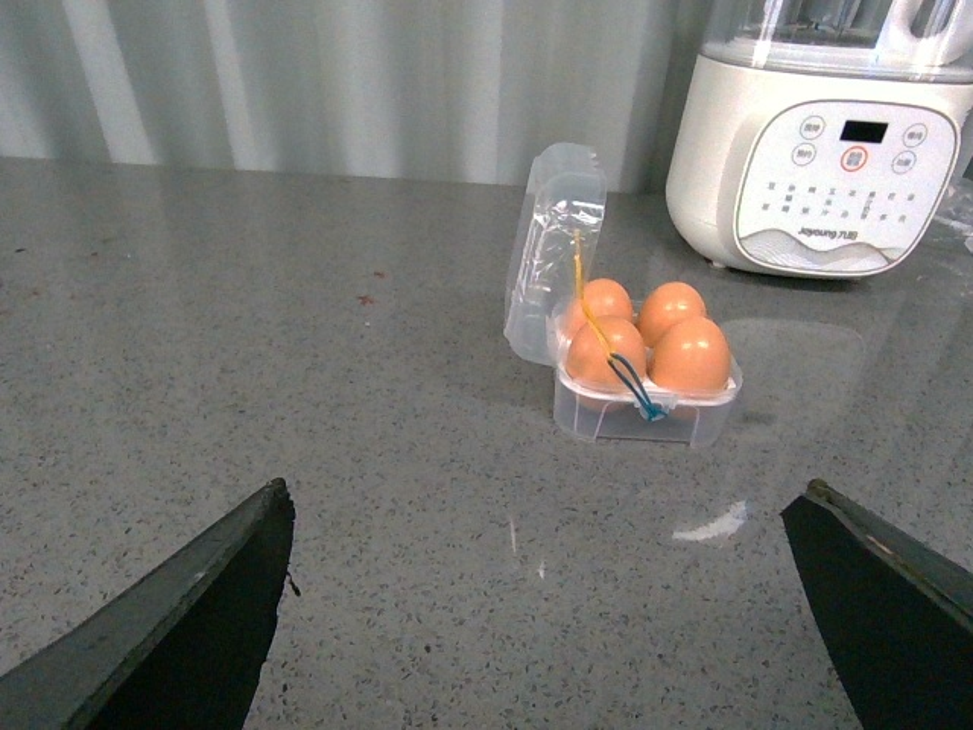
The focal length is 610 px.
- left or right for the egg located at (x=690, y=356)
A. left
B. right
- B
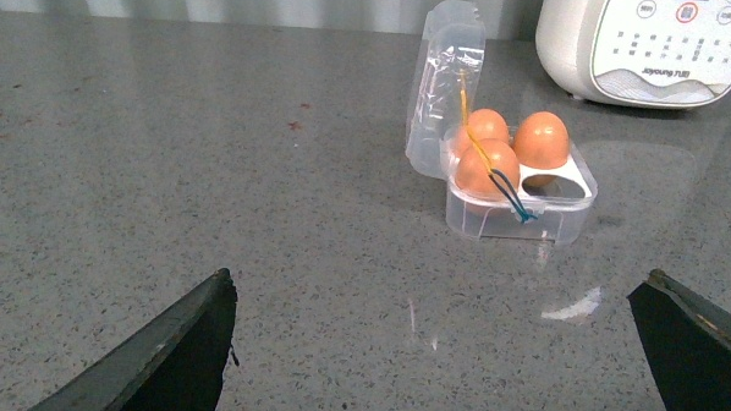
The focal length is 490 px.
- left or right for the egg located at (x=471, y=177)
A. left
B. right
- B
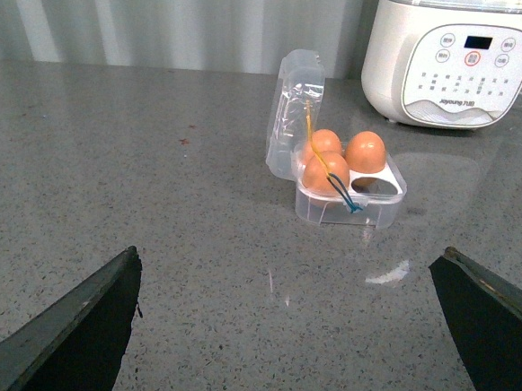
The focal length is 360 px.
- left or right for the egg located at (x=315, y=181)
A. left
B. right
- B
